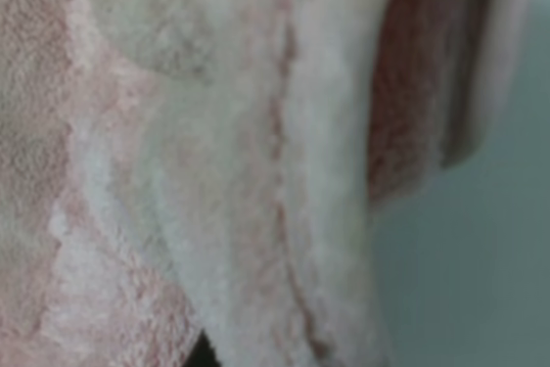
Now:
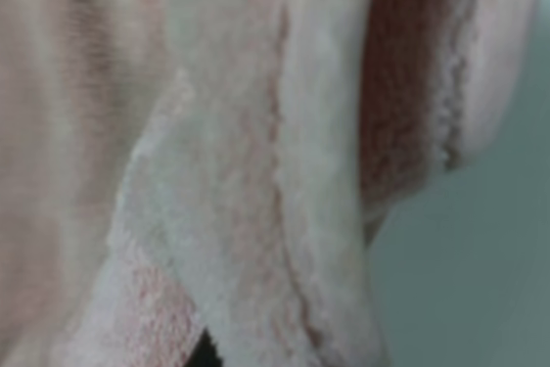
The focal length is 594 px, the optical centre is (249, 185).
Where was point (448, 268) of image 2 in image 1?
out of view
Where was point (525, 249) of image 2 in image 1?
out of view
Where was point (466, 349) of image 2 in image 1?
out of view
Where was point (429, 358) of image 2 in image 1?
out of view
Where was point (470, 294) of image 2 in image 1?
out of view
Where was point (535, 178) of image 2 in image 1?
out of view
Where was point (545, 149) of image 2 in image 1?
out of view
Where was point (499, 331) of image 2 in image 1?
out of view
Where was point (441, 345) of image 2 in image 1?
out of view
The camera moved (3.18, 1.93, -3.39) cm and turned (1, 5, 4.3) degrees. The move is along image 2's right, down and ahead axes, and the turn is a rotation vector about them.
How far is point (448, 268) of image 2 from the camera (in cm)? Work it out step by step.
Match in image 1: out of view, so can't triangulate
Depth by eye: about 20.8 cm
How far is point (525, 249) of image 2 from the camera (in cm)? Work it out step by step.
Match in image 1: out of view, so can't triangulate
Depth by eye: about 20.4 cm
